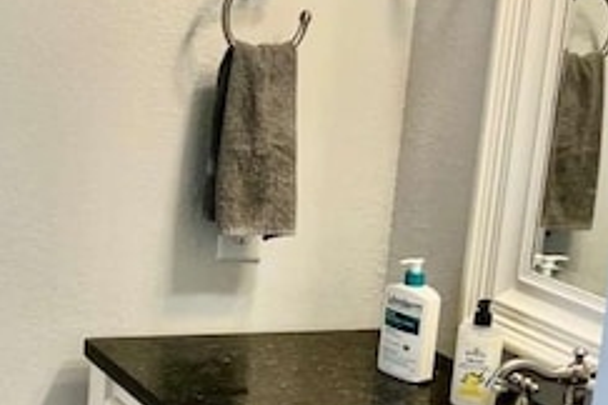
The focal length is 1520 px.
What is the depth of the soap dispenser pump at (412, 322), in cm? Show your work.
Edge pixels: (416, 259), (404, 384)
True size ≈ 18.0 cm
Size in pixels = √((416 - 404)² + (384 - 259)²) = 126 px
Depth = focal length · true size / size in pixels = 1520 · 18.0 / 126 = 217.1 cm
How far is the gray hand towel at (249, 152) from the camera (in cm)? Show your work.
Edge pixels: (255, 43), (253, 238)
True size ≈ 29.0 cm
Size in pixels = √((255 - 253)² + (238 - 43)²) = 195 px
Depth = focal length · true size / size in pixels = 1520 · 29.0 / 195 = 226.1 cm
